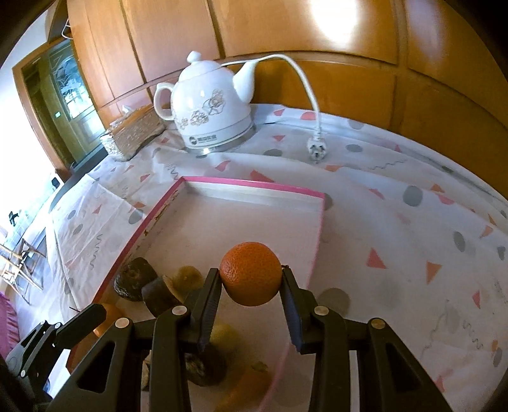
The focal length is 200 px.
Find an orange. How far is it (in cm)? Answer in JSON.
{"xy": [251, 269], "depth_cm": 10.2}
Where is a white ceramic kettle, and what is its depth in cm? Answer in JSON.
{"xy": [210, 98], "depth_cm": 26.8}
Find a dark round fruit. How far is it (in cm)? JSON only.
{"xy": [138, 272], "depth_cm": 16.8}
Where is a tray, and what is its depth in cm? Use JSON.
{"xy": [203, 216], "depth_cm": 23.4}
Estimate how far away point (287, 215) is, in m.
0.21
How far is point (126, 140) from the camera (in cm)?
41.4
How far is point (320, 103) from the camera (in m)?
0.33
